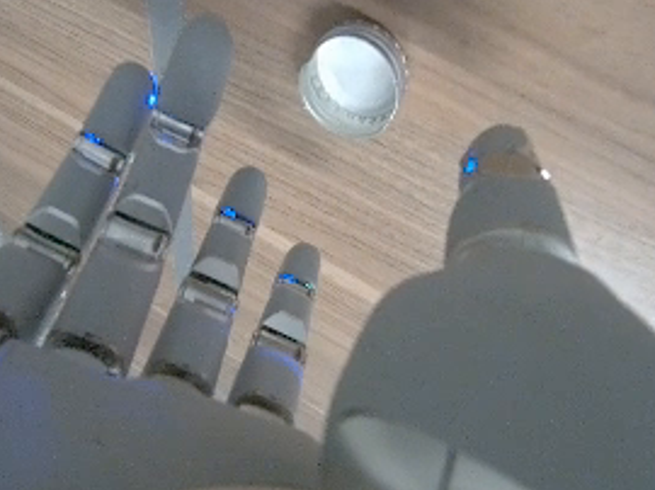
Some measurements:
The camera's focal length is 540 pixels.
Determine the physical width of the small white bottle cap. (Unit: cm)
~3.5 cm
